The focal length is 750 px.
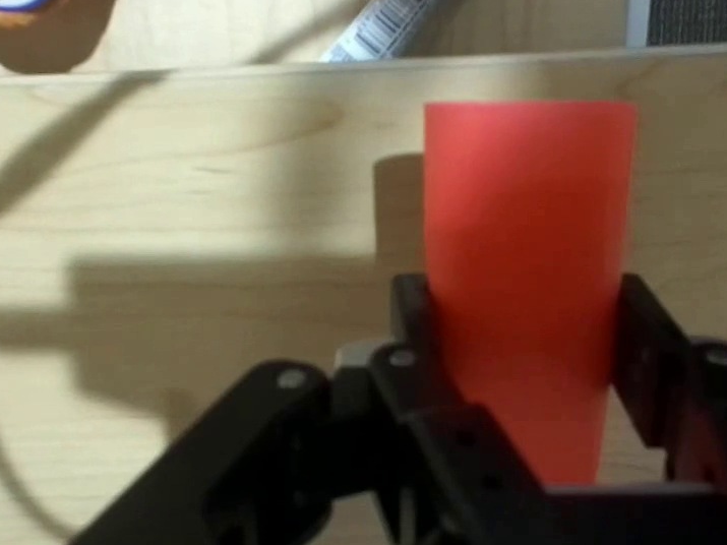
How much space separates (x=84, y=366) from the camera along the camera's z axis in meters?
0.24

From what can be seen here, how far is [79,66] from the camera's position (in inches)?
11.06

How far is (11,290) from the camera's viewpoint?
0.23 m

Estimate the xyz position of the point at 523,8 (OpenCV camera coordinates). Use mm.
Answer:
(59, -97, 271)

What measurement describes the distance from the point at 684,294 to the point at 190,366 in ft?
0.50

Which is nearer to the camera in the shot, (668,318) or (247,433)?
(247,433)

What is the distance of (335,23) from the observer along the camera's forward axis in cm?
27.3

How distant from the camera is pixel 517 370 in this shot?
6.18 inches

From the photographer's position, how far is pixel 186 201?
220 millimetres

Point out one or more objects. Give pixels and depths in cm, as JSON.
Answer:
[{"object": "bar", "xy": [530, 208], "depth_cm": 14.6}]

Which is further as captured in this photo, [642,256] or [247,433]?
[642,256]

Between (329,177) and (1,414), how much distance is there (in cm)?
13.0

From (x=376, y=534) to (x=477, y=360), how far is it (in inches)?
4.61

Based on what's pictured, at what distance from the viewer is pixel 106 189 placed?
219 mm

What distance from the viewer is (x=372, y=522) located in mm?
249

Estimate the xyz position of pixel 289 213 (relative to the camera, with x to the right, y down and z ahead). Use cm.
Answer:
(-2.2, -1.8, 22.0)

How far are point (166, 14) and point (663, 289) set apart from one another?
7.81 inches

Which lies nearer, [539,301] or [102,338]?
[539,301]
